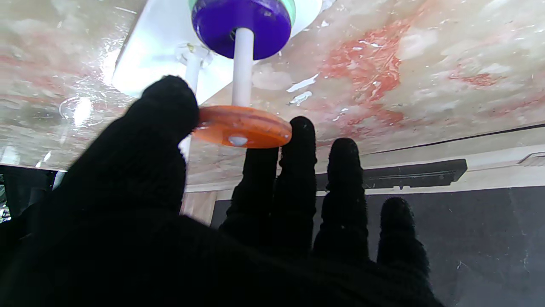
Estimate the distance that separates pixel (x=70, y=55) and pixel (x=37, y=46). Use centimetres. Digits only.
2.2
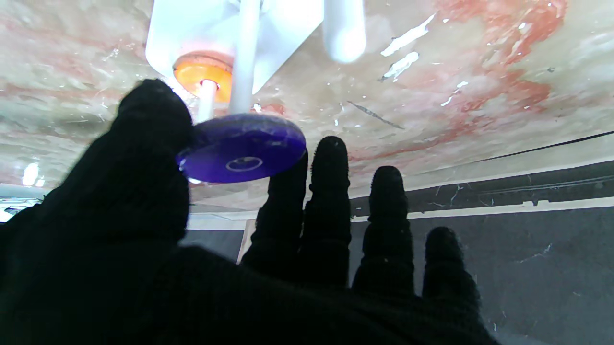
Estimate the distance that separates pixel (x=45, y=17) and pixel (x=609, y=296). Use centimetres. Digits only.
58.6
